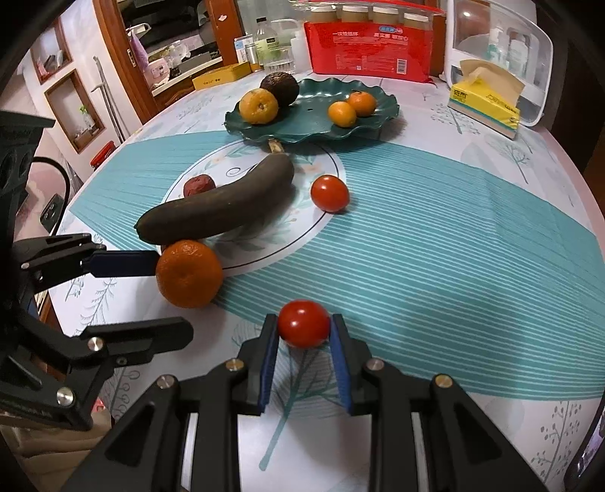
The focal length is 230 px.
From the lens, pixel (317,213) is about 18.1 centimeters away.
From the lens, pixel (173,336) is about 9.0 centimeters away.
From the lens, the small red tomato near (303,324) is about 10.9 centimeters away.
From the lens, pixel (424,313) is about 12.8 centimeters away.
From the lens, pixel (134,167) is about 30.7 centimeters away.
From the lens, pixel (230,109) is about 35.4 centimeters away.
